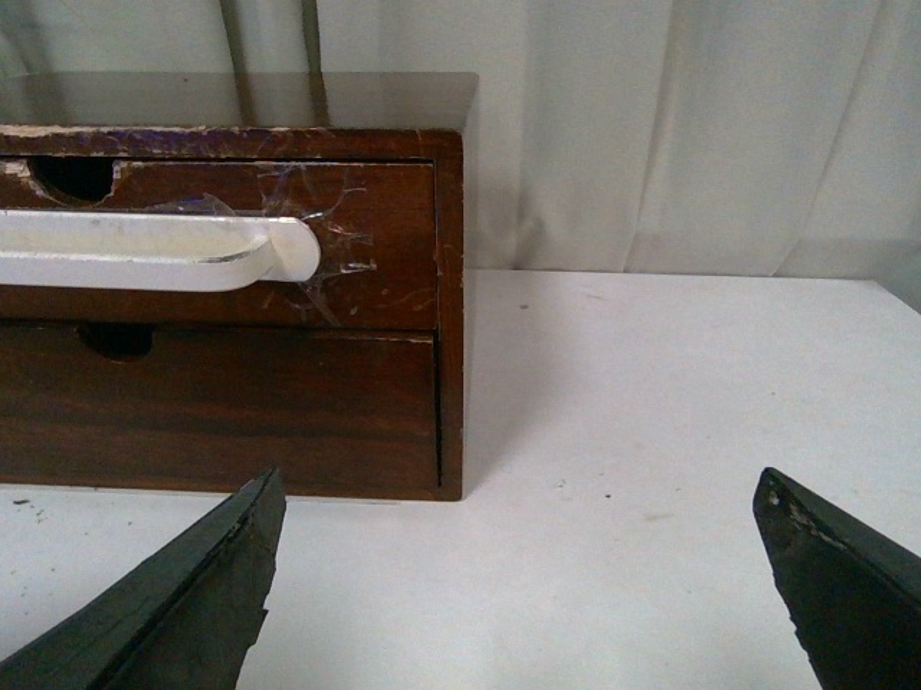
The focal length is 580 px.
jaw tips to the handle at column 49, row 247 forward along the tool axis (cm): 15.8
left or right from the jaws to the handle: left
